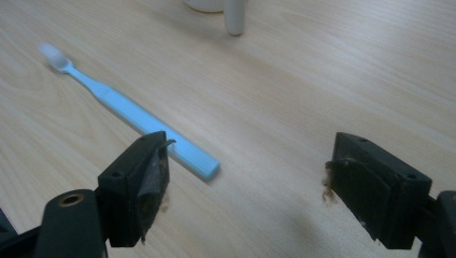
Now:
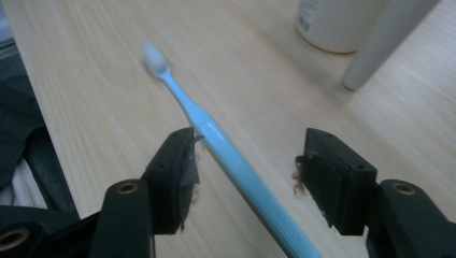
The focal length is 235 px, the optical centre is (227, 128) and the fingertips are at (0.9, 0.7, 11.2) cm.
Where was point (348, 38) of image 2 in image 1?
out of view
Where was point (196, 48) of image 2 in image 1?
[94, 40]
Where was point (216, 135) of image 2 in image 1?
[119, 100]
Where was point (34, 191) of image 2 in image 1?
out of view
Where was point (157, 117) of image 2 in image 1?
[65, 103]
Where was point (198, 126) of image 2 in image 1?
[102, 97]
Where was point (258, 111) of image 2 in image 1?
[157, 73]
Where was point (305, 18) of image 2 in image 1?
out of view
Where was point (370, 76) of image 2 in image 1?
[244, 17]
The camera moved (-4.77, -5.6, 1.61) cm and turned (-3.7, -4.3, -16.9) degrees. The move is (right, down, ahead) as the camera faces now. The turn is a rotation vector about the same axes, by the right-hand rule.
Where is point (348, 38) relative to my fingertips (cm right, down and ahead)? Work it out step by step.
In image 1: out of view, so can't triangulate
Depth ≈ 18.0 cm
Right of the camera ≈ 9.4 cm
Down from the camera ≈ -7.0 cm
Offset = (right, down, depth) - fingertips = (9.4, -7.0, 18.0) - (0.9, 0.7, 11.2) = (8.5, -7.7, 6.8) cm
Would closing now pinch that exact spot? no
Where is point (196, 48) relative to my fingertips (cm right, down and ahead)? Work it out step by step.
In image 1: (94, 40)
Lens distortion: small
With the camera's turn undone = (94, 40) rotated by (3.7, 4.3, 16.9) degrees = (145, -7)
Shift in y = -7 - 48 = -55 px
Pixels from centre = -7 - 128 = -135 px
Depth = (focal length × move down - pixels from centre × move ahead) / shift = (235 × (-5.6) - (-135) × 1.61) / (-55) = (-1316 - (-217.35)) / (-55) = -1098.65 / (-55) = 20.0 cm
Right of the camera = (x - centre x) × depth / focal length = (196 - 227) × 20.0 / 235 = -2.6 cm
Down from the camera = (y - centre y) × depth / focal length = (48 - 128) × 20.0 / 235 = -6.8 cm
Offset = (right, down, depth) - fingertips = (-2.6, -6.8, 20.0) - (0.9, 0.7, 11.2) = (-3.5, -7.5, 8.8) cm
Would closing now pinch that exact spot? no
